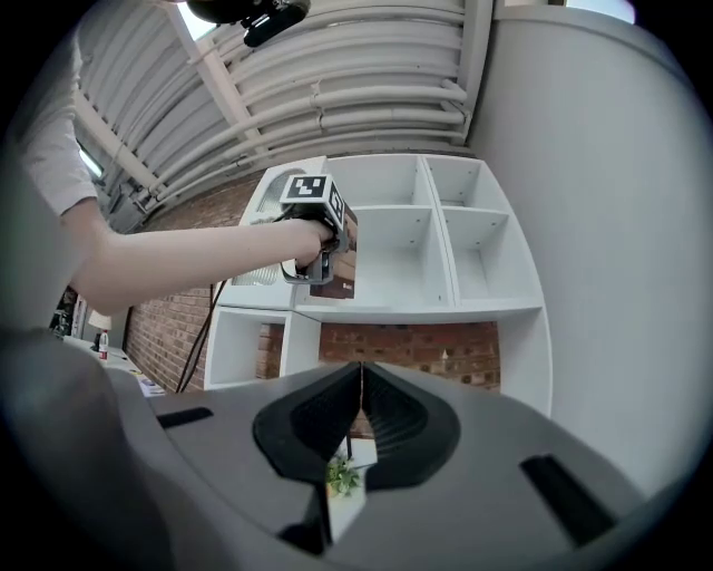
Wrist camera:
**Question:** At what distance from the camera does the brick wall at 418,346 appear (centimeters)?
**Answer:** About 60.5 cm.

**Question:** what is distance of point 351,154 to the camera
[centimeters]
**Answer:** About 114.4 cm.

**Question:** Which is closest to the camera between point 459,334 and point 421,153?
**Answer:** Point 459,334.

